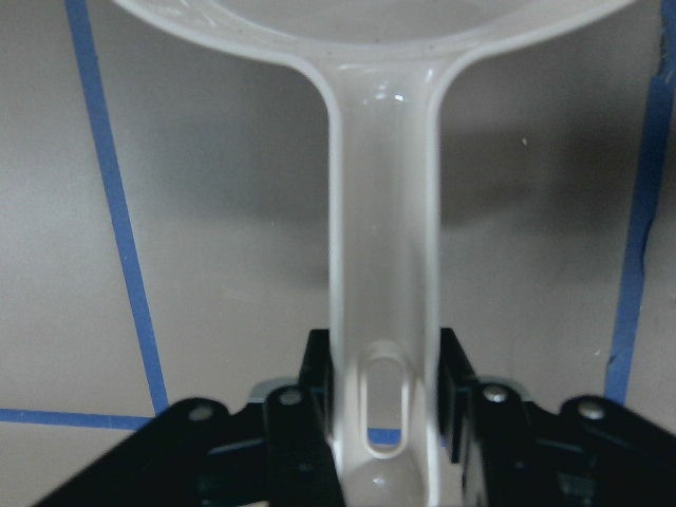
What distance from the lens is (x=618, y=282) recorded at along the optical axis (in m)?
0.218

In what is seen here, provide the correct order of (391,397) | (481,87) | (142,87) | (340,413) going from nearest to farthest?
(340,413), (481,87), (142,87), (391,397)

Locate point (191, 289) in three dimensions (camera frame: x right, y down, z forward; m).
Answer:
(-0.077, 0.019, 0.249)

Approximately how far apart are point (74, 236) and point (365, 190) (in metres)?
0.170

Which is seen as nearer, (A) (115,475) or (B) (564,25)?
(A) (115,475)

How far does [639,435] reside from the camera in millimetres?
95

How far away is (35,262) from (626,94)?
0.962 ft

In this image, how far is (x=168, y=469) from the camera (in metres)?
0.088

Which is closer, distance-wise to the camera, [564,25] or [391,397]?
[564,25]

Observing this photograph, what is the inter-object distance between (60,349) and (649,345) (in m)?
0.300

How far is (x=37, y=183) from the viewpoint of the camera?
0.246m

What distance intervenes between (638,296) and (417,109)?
0.455 ft

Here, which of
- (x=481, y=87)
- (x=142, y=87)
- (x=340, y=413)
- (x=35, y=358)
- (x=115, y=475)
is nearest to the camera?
(x=115, y=475)

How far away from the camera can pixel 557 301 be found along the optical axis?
224 mm

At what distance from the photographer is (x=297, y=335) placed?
248mm

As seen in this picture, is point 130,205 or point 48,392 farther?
point 48,392

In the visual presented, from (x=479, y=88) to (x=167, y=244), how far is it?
0.537 ft

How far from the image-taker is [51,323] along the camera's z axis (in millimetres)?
266

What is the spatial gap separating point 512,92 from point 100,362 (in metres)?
0.249

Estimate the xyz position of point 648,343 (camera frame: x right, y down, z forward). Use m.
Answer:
(0.140, 0.042, 0.223)

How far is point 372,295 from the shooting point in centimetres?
16.5

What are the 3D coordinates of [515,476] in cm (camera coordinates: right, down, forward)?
(3.0, 3.8, 8.3)

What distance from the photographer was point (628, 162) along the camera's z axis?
20.5 centimetres
